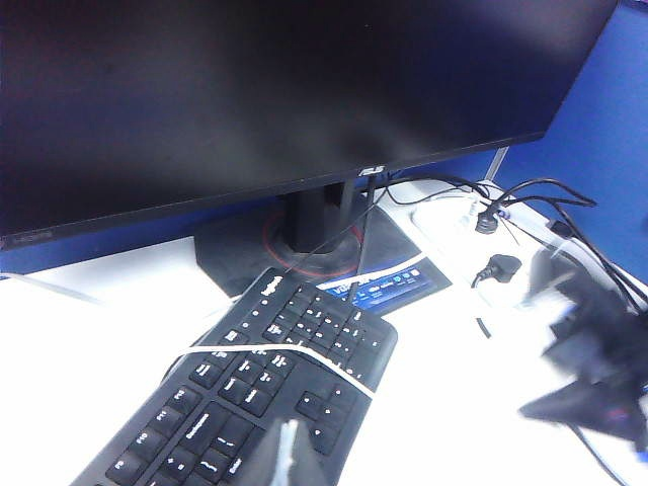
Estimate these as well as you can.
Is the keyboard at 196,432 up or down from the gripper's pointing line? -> Down.
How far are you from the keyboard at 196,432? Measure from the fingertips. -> 259 millimetres.
